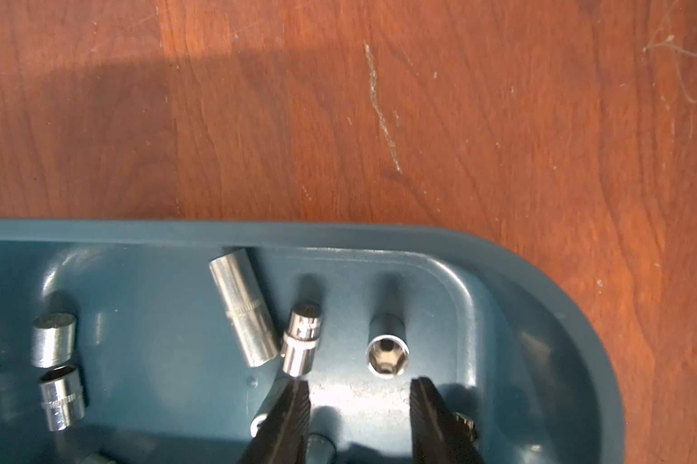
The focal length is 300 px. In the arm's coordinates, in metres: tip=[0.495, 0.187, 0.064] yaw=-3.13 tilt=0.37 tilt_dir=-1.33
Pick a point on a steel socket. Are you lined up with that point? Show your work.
Steel socket: pixel (386, 349)
Where the gripper would land: (374, 342)
Gap right in the image ≈ 0.006 m
Gap up in the image ≈ -0.002 m
Image right, in the arm's axes = (cos(yaw), sin(yaw)) = (cos(-3.13), sin(-3.13)) = (-1.000, -0.012)
Image up, in the arm's axes = (-sin(yaw), cos(yaw)) = (0.012, -1.000)
Move = gap right × image right + gap up × image up = 0.006 × (-1.000, -0.012) + (-0.002) × (0.012, -1.000) = (-0.006, 0.002) m
Goal = tip + move = (0.495, 0.187) + (-0.006, 0.002) = (0.489, 0.189) m
Length of the move = √((-0.006)² + 0.002²) = 0.006 m
Lined up (within 0.02 m)? 0.006 < 0.02, so yes
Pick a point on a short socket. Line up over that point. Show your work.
Short socket: pixel (61, 392)
Where the gripper would land: (374, 342)
Gap right in the image ≈ -0.156 m
Gap up in the image ≈ -0.034 m
Image right, in the arm's axes = (cos(yaw), sin(yaw)) = (cos(-3.13), sin(-3.13)) = (-1.000, -0.012)
Image up, in the arm's axes = (-sin(yaw), cos(yaw)) = (0.012, -1.000)
Move = gap right × image right + gap up × image up = -0.156 × (-1.000, -0.012) + (-0.034) × (0.012, -1.000) = (0.156, 0.036) m
Goal = tip + move = (0.495, 0.187) + (0.156, 0.036) = (0.651, 0.223) m
Length of the move = √(0.156² + 0.036²) = 0.160 m
Lined up to begin with (within 0.02 m)? 0.160 ≥ 0.02, so no
